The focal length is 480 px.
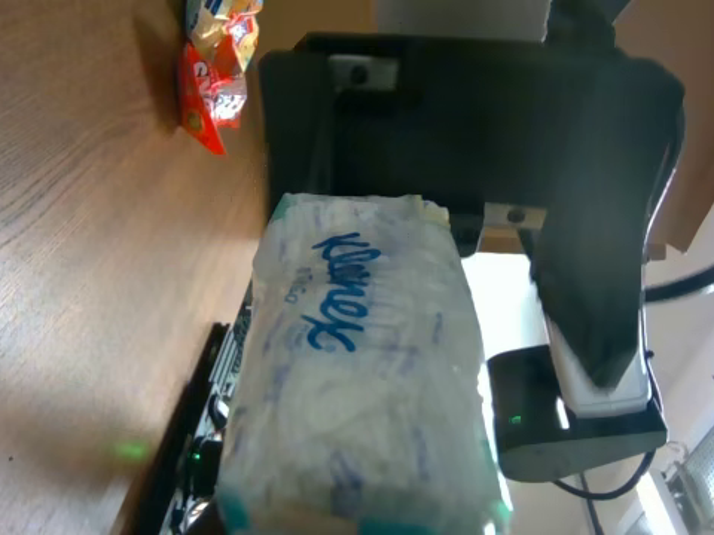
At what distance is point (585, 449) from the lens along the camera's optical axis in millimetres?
203

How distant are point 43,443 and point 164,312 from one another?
0.647 ft

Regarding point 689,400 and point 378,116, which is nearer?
point 378,116

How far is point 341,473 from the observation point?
0.055 m

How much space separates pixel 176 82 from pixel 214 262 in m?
0.239

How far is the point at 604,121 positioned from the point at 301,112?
76 millimetres

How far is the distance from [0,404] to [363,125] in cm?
29.6

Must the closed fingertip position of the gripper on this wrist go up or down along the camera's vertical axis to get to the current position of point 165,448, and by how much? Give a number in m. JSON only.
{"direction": "down", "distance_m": 0.167}

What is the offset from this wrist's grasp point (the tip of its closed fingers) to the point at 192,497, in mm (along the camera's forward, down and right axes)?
(415, 215, -172)

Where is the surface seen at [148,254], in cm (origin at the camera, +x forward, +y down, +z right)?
(46.5, -1.2, -20.6)

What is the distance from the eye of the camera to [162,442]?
51.5 centimetres

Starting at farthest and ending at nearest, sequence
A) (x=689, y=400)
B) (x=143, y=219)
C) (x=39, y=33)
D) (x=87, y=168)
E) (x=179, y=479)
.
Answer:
(x=689, y=400) → (x=179, y=479) → (x=143, y=219) → (x=87, y=168) → (x=39, y=33)

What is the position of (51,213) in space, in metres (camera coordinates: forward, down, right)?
(0.324, -0.038, -0.213)

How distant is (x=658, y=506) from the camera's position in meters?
3.874

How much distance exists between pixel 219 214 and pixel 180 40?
0.747ft

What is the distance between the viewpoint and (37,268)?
0.313 meters

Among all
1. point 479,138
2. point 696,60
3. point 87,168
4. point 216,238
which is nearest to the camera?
point 479,138

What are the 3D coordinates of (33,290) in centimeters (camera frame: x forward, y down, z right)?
(31.1, 1.6, -21.8)

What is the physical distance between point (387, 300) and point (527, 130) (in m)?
0.083

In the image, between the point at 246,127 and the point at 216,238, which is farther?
the point at 246,127

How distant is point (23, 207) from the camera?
0.974 ft

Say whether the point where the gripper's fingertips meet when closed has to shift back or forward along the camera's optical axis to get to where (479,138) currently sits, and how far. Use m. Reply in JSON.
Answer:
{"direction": "forward", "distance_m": 0.041}

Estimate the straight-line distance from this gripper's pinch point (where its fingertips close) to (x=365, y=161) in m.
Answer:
0.083

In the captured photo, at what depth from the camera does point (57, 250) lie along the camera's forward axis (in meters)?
0.333

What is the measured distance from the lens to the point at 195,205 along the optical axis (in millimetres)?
576

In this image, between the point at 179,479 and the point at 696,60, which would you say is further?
the point at 696,60

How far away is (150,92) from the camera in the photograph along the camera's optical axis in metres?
0.452
